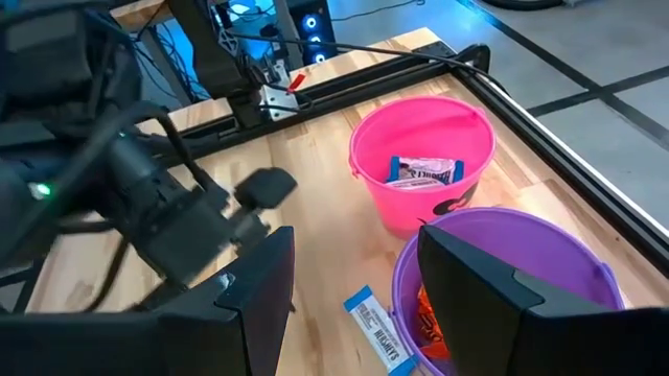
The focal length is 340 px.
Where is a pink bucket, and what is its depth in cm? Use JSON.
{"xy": [423, 126], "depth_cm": 41.9}
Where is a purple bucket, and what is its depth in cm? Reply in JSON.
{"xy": [516, 236], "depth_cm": 28.4}
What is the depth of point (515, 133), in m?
0.481
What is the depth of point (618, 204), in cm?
36.6
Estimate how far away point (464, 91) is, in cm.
56.8
